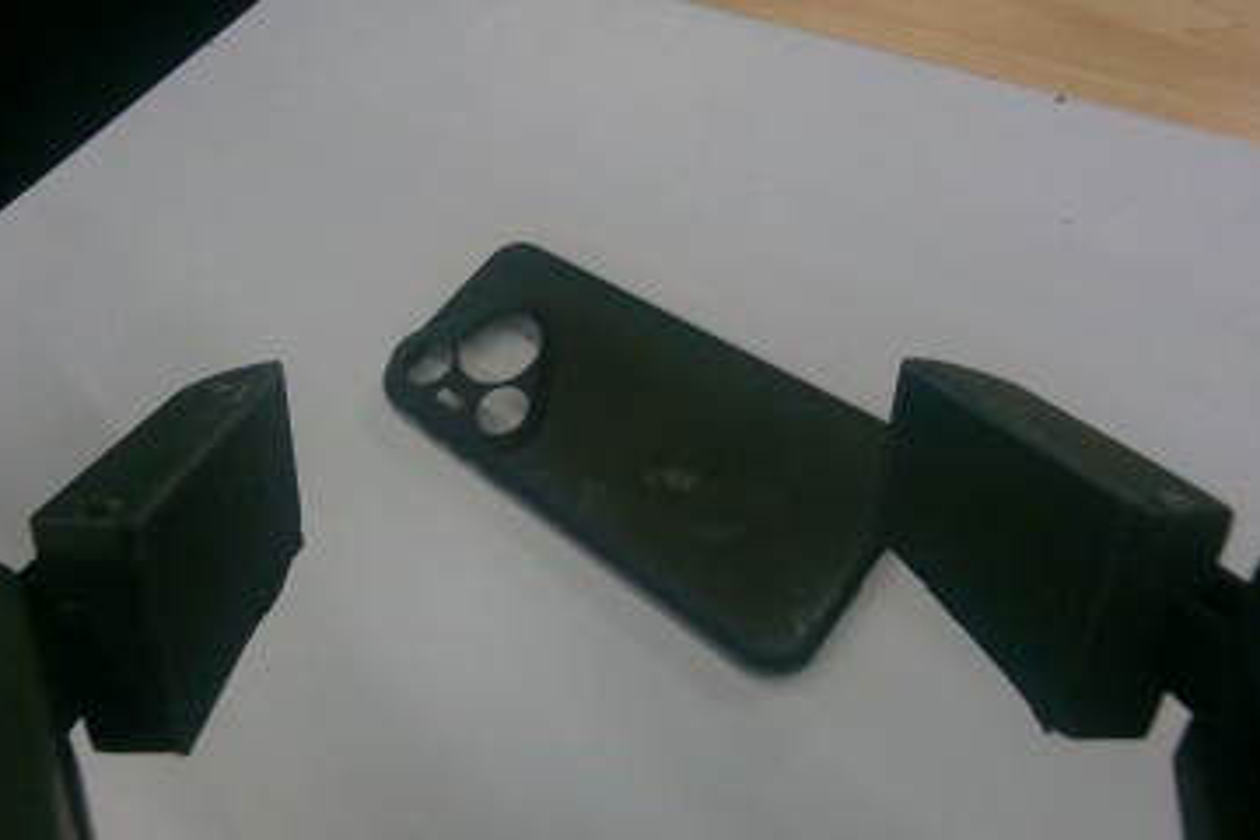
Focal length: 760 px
i need the depth for the black phone case
Roughly is fine. -> In camera coordinates, the black phone case has a depth of 22 cm.
Would the black phone case make it through a 20 cm-wide passage? -> yes
